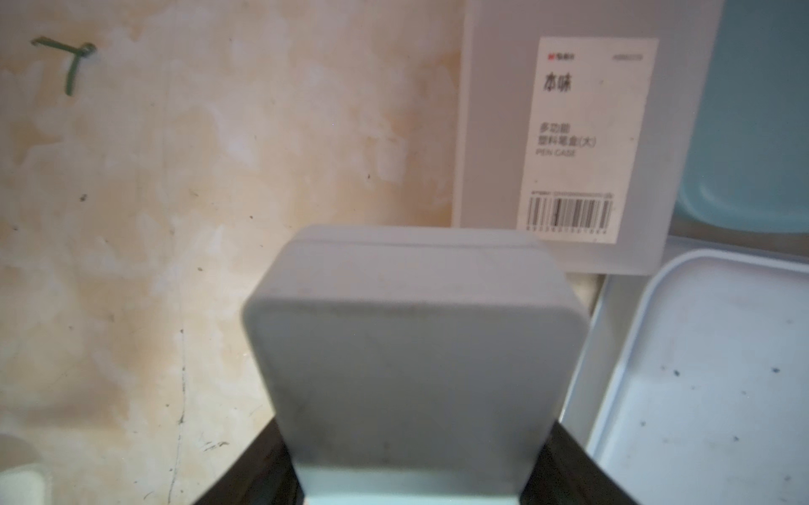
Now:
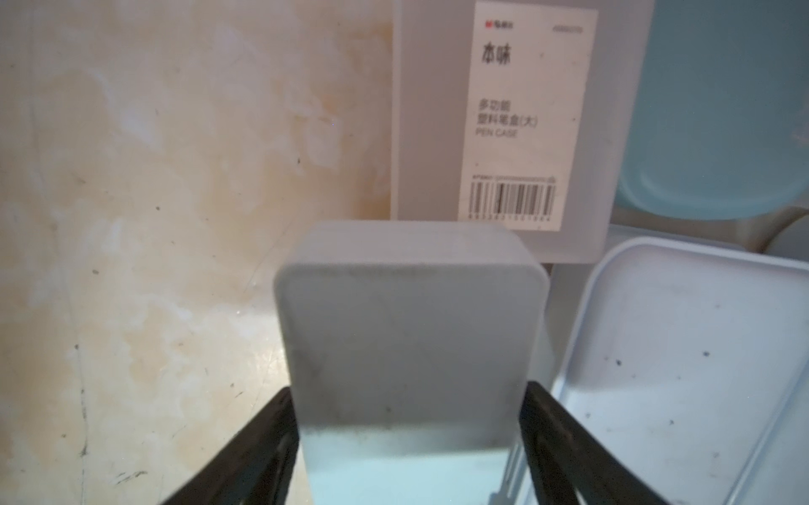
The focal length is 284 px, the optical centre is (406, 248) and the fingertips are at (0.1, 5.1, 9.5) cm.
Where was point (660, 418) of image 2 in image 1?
[722, 433]
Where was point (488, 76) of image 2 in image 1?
[549, 102]
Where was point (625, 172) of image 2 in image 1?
[685, 187]
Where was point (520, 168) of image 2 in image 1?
[578, 184]
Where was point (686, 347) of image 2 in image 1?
[752, 362]
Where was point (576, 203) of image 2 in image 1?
[634, 217]
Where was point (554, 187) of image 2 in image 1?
[611, 202]
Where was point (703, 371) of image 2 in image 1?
[769, 388]
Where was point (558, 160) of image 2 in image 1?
[615, 176]
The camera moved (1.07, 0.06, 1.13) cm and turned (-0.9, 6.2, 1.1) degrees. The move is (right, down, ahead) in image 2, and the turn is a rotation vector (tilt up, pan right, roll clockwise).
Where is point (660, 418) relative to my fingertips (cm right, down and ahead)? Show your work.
Same point in image 1: (722, 433)
Lens distortion: small
Corrected for the turn = (722, 433) rotated by (0.9, -6.2, -1.1) degrees = (661, 403)
Shift in y = 403 - 418 = -15 px
Pixels from centre = 403 - 248 = 155 px
Depth = (focal length * move down - pixels from centre * move ahead) / shift = (284 * 0.06 - 155 * 1.13) / (-15) = (17.04 - 175.15) / (-15) = -158.11 / (-15) = 10.5 cm
Right of the camera ~ 9.4 cm
Down from the camera ~ 5.9 cm
From the fingertips = (right, down, depth) - fingertips = (9.4, 5.9, 10.5) - (0.1, 5.1, 9.5) = (9.3, 0.8, 1.0) cm
Between the fingers? no
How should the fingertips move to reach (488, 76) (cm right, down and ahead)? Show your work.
Same point in image 1: (549, 102)
Lens distortion: small
Corrected for the turn = (549, 102) rotated by (0.9, -6.2, -1.1) degrees = (511, 101)
Shift in y = 101 - 76 = 25 px
Pixels from centre = 101 - 248 = -147 px
Depth = (focal length * move down - pixels from centre * move ahead) / shift = (284 * 0.06 - (-147) * 1.13) / 25 = (17.04 - (-166.11)) / 25 = 183.15 / 25 = 7.3 cm
Right of the camera ~ 2.1 cm
Down from the camera ~ -4.2 cm
From the fingertips = (right, down, depth) - fingertips = (2.1, -4.2, 7.3) - (0.1, 5.1, 9.5) = (2.0, -9.3, -2.2) cm
Between the fingers? no
